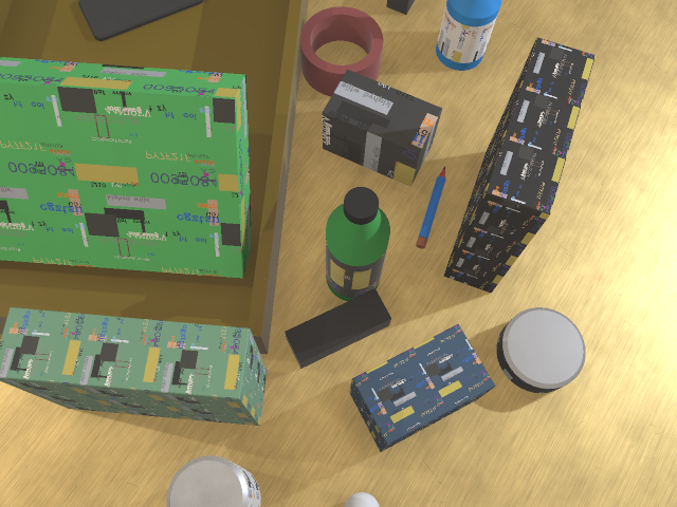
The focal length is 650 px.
**How much distance lies between the bottle located at (355, 244) and point (347, 433), point to point in mm? A rough figure will do. Write numbers in words.**
Two hundred eight millimetres.

**Okay, the box located at (134, 365) versus the can located at (541, 350): which one's closer to the camera?**
The box.

**Tell me the distance from the viewpoint to point (165, 395). In mm, please. A rough figure will do. Write numbers in words.**
Five hundred twenty-four millimetres.

**How far from the camera would you say point (121, 67) is in mm? A rough figure will do. Write numbers in words.**
Six hundred thirteen millimetres.

